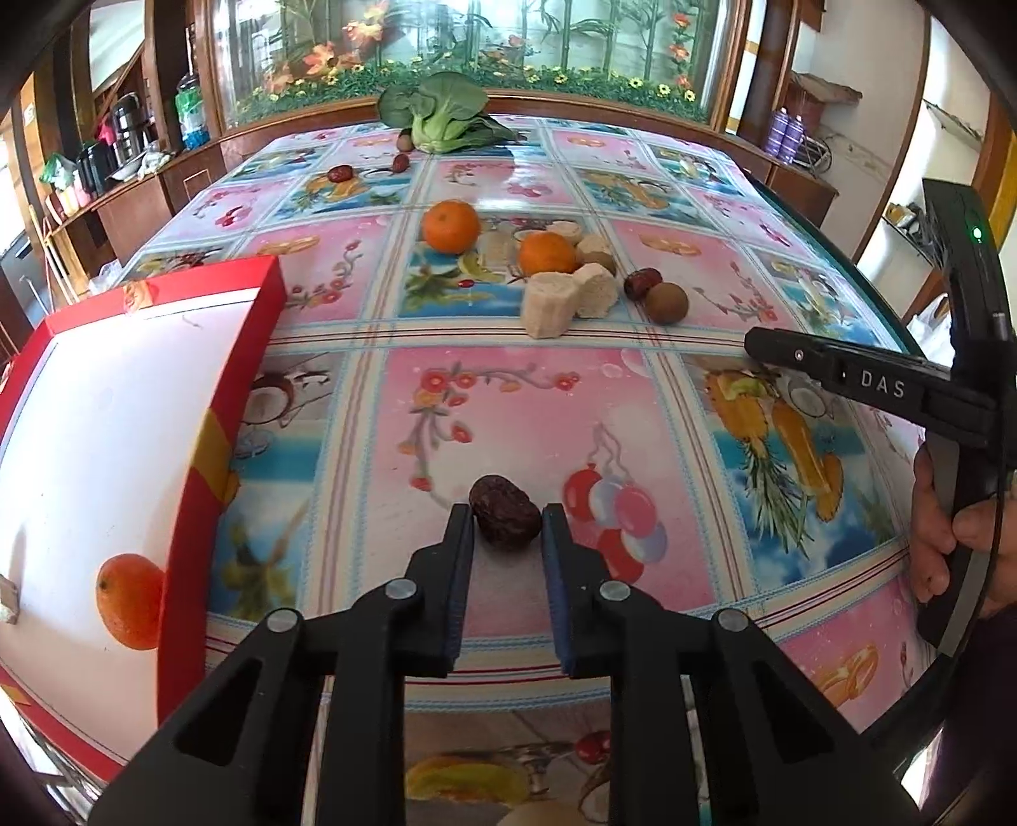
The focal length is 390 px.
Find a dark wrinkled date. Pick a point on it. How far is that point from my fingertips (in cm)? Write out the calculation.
Where the fingertips would meet: pixel (503, 520), depth ≈ 13.1 cm
Dark wrinkled date: pixel (506, 514), depth ≈ 11.5 cm
Ahead = object depth - fingertip depth = 11.5 - 13.1 = -1.6 cm
Right of the fingertips ≈ 0.1 cm
Down from the fingertips ≈ -0.6 cm
Distance = √(ahead² + right² + down²) = √((-1.6)² + 0.1² + (-0.6)²) = 1.7 cm
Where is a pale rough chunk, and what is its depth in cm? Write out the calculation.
Position in the image: (552, 293)
Edges: (522, 301), (576, 309)
Span in pixels = √((576 - 522)² + (309 - 301)²) = 55 px
Real span ≈ 2.6 cm
Distance from the camera = focal length · real span / span in pixels = 390 · 2.6 / 55 = 18.4 cm
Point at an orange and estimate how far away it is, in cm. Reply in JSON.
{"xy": [450, 227], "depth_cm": 21.0}
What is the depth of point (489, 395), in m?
0.165
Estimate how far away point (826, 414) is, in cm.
17.4
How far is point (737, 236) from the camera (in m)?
0.305
